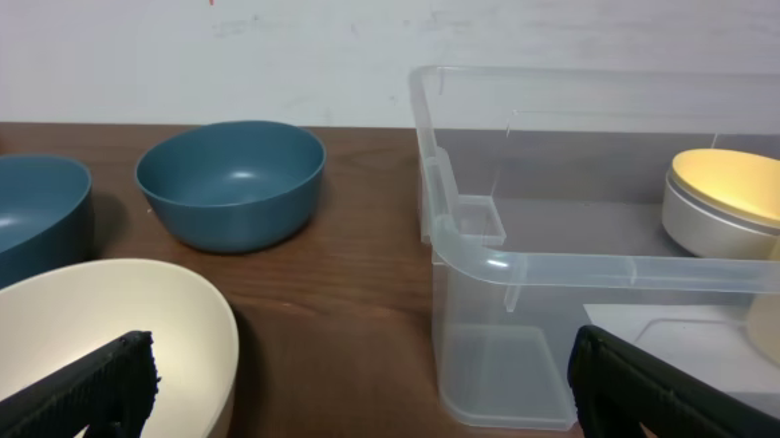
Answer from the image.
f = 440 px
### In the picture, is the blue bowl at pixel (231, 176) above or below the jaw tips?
above

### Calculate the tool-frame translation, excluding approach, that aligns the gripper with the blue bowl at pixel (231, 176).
left: 13.3 cm, down: 11.3 cm

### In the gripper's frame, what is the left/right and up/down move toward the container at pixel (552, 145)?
right: 18.7 cm, down: 6.3 cm

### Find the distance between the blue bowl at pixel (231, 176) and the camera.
46.9 cm

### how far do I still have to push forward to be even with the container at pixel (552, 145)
31.8 cm

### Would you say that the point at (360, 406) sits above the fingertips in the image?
no

